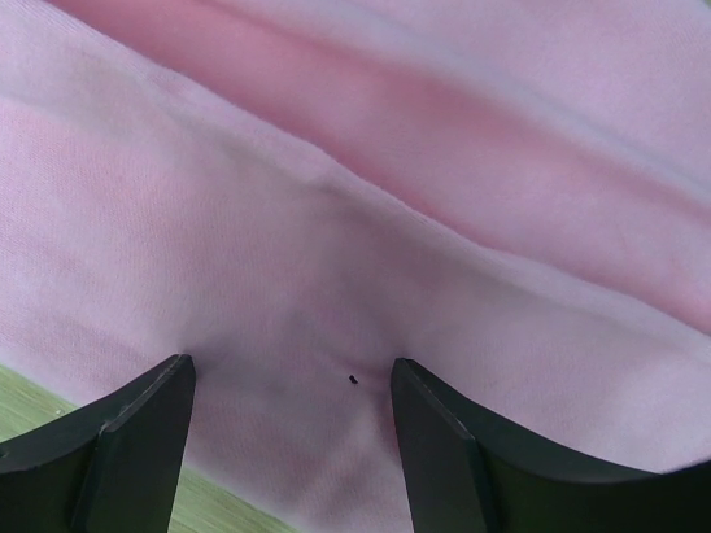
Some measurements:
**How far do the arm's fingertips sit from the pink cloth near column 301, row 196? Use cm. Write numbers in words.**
Five centimetres.

